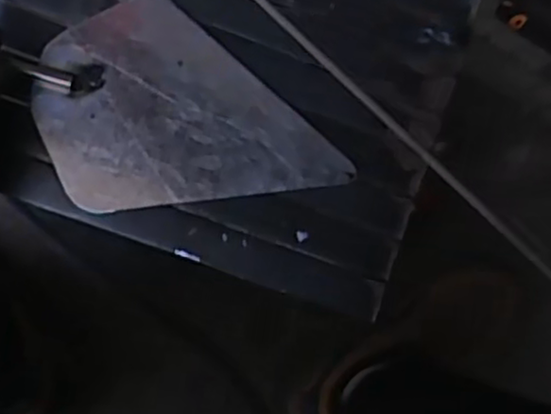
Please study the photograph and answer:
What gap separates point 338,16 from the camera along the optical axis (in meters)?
0.404

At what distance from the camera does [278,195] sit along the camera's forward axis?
1.304 feet

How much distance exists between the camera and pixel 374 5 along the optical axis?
0.408 metres

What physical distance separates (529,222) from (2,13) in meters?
0.648

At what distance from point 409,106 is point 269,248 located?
0.115 m

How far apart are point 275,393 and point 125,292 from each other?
19.6 centimetres

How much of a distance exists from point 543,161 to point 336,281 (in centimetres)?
50.4

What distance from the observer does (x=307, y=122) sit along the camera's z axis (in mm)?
394

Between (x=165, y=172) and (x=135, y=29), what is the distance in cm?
8.0

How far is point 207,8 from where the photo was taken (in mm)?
398

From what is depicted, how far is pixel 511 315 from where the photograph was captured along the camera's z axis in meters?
0.743

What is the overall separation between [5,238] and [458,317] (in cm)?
49.8

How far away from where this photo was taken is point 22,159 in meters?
0.389

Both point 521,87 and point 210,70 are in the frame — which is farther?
point 521,87

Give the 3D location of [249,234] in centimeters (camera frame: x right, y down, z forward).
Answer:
(-1.5, 1.6, 39.5)

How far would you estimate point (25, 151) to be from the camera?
0.389 metres

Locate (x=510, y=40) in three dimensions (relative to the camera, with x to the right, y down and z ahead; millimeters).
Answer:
(245, -173, 728)

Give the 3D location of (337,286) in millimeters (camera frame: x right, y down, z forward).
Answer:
(35, 45, 392)

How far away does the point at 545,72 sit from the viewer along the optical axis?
74.1 cm

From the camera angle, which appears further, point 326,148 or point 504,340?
point 504,340
